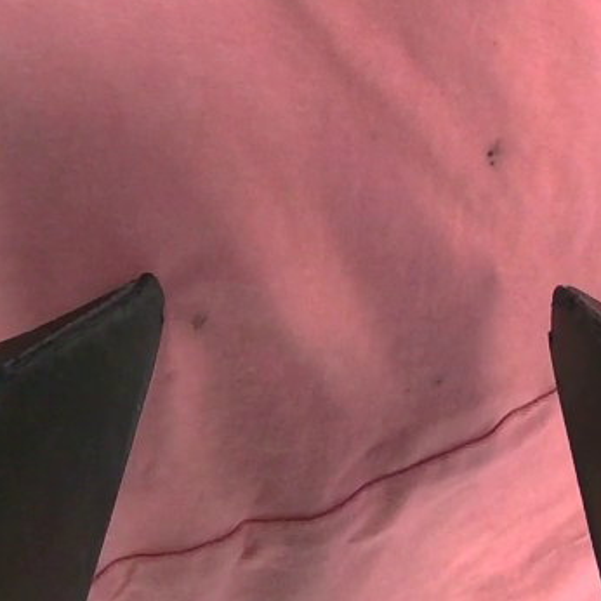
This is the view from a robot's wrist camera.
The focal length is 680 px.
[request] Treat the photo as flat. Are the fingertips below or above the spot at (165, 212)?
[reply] below
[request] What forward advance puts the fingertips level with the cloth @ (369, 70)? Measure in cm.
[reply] about 4.2 centimeters
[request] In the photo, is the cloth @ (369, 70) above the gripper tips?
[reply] yes
